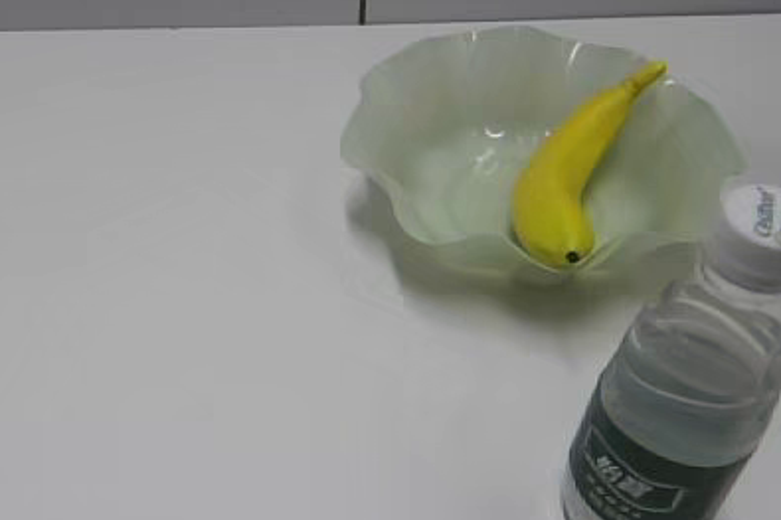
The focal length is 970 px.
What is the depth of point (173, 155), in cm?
58.7
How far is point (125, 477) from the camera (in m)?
0.42
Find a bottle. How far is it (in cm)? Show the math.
Position in the image: (683, 412)
Edge pixels: (625, 332), (771, 418)
Apparent span = sqrt((771 - 625)^2 + (418 - 332)^2) = 169 px
Real span ≈ 5.7 cm
Distance from the camera = focal length * real span / apparent span = 970 * 5.7 / 169 = 32.7 cm
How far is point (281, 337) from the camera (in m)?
0.49
